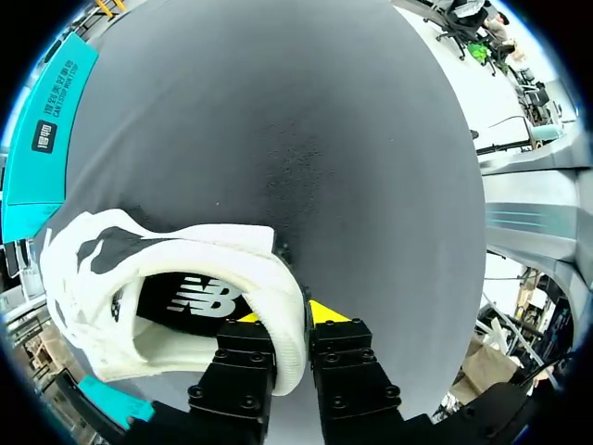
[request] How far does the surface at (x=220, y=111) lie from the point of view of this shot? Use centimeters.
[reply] 15.9 centimeters.
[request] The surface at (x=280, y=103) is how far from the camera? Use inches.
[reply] 6.4 inches.
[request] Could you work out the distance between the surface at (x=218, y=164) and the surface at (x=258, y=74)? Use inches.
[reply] 4.3 inches.
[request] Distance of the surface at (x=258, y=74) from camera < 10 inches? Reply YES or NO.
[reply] YES.
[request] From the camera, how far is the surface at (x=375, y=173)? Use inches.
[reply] 7.0 inches.
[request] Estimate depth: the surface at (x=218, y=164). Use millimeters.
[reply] 164 millimeters.
